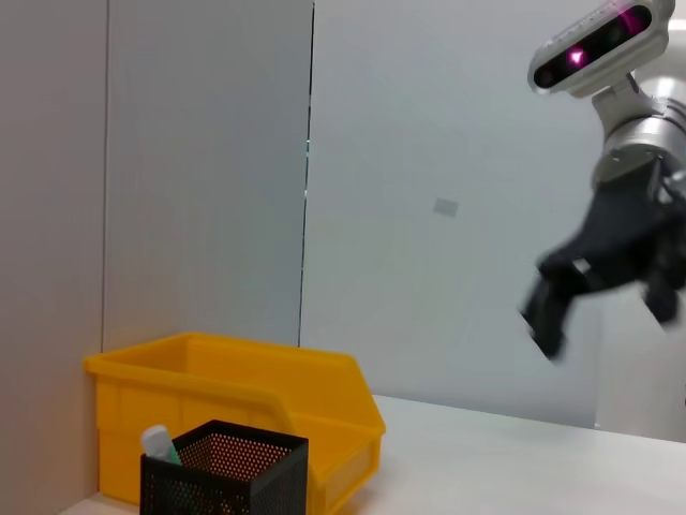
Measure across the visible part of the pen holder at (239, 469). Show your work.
Physical span ≈ 9.6 cm
Edge pixels: (142, 467), (307, 467)
Span in pixels = 307 - 142 = 165 px
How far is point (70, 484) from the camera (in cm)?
53.3
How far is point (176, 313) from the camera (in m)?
0.652
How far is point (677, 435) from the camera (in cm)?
235.1
